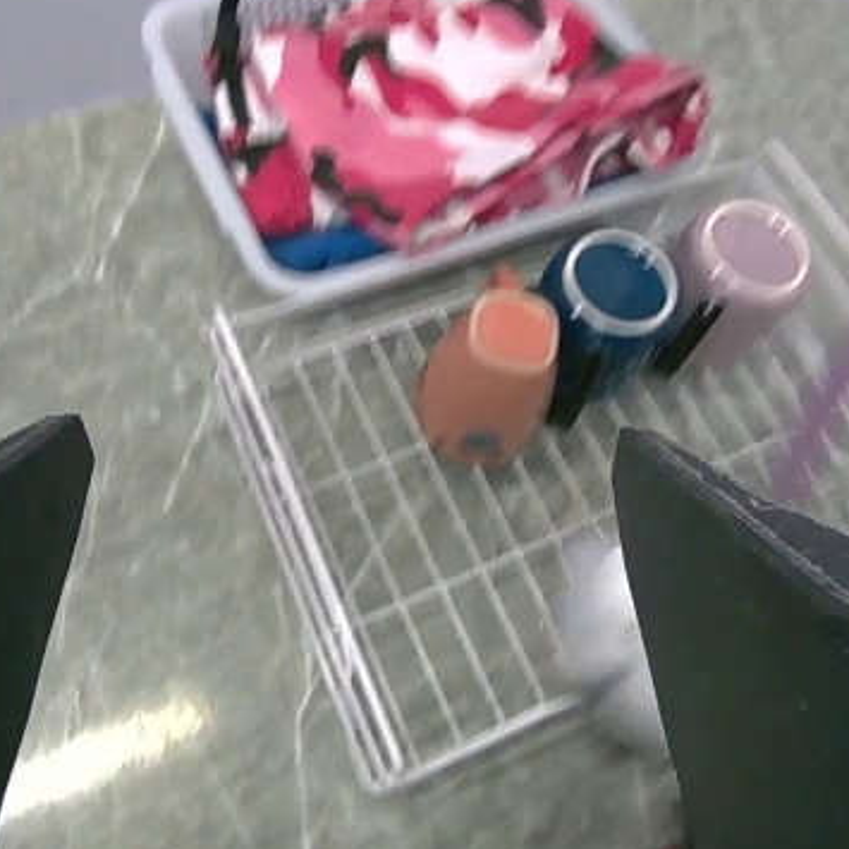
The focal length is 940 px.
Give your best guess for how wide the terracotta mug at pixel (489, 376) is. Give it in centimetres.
7.2 centimetres.

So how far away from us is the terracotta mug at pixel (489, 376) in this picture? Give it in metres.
0.516 metres.

